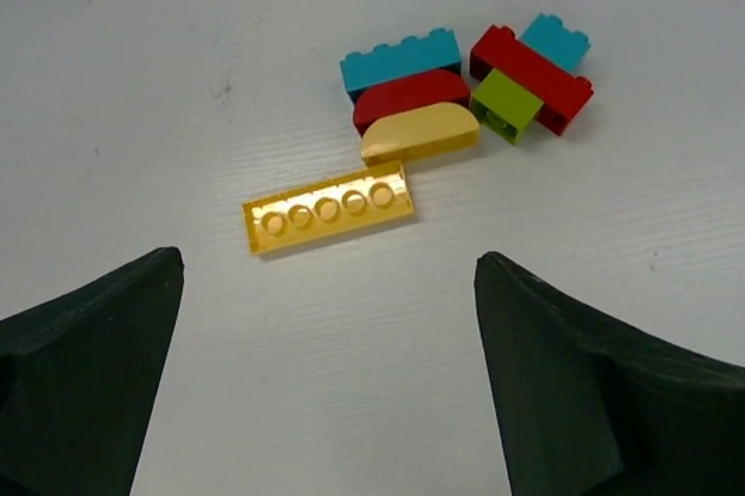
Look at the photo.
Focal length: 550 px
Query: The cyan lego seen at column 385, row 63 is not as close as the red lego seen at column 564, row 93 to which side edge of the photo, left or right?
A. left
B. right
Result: B
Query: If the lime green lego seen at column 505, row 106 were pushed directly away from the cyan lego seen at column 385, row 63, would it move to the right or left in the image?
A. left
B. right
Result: B
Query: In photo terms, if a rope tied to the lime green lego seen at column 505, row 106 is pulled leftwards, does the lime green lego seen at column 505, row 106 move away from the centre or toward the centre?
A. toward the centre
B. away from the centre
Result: A
